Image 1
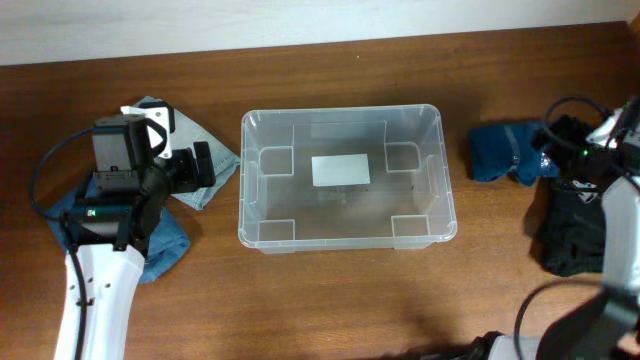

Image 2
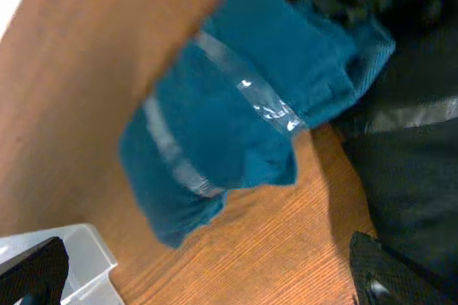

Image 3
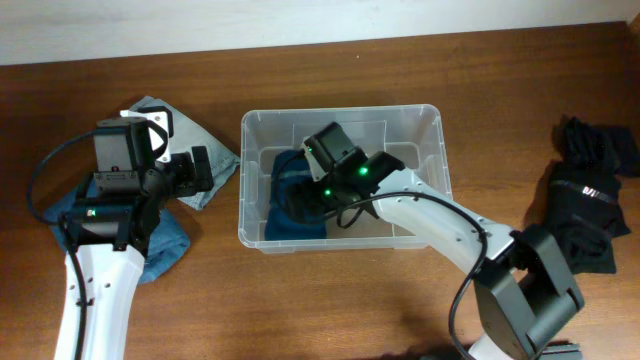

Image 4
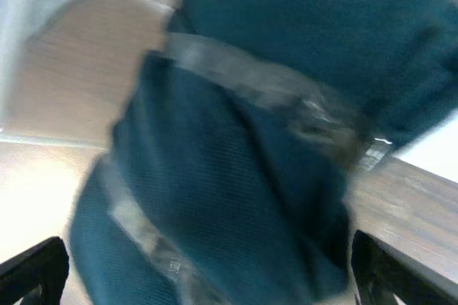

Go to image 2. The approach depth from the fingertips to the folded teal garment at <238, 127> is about 11 cm.
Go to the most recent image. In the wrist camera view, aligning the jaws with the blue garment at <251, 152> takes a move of 2 cm to the right and 3 cm up.
